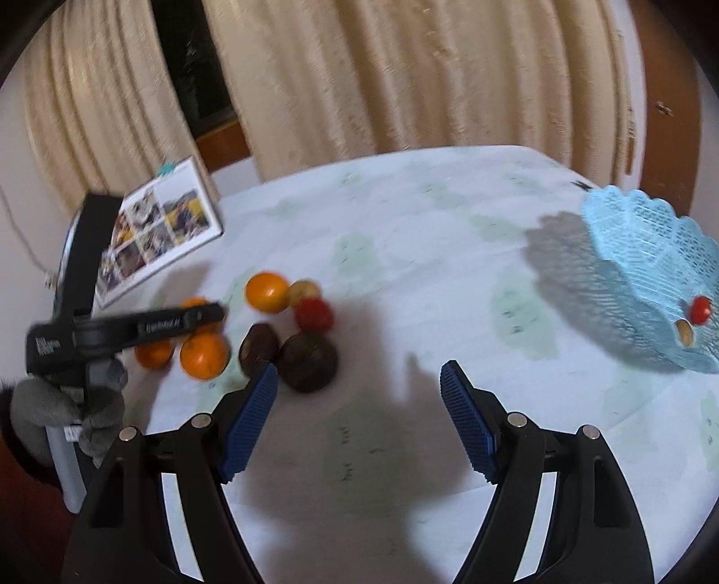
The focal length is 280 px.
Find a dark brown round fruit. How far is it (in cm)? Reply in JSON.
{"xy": [308, 360], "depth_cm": 16.2}
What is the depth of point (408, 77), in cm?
54.1
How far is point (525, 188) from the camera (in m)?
0.306
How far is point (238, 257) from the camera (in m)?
0.327
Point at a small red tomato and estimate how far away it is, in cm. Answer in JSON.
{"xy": [313, 313], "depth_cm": 19.3}
